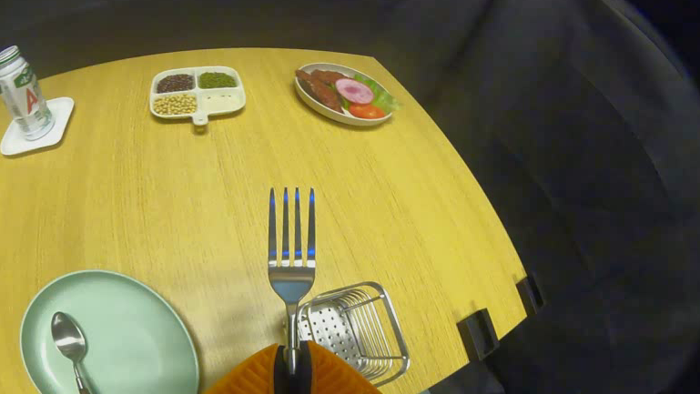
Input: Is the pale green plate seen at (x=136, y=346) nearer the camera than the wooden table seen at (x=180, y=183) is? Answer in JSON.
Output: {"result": true}
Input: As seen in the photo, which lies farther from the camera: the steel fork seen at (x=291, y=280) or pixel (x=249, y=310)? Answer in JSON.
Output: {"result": "pixel (x=249, y=310)"}
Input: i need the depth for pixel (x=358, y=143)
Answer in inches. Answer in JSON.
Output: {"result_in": 20.8}
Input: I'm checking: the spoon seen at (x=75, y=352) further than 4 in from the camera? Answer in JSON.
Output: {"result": true}
